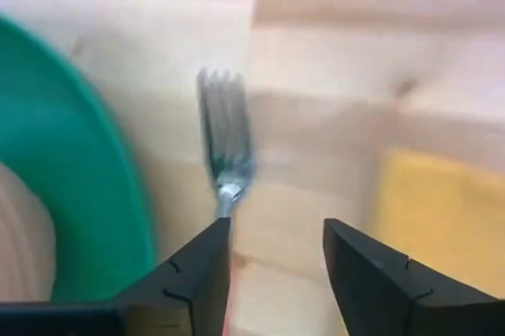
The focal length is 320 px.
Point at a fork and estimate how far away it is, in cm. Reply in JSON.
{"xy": [220, 84], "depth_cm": 16.5}
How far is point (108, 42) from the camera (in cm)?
18.1
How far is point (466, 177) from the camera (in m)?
0.137
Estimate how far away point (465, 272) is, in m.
0.143
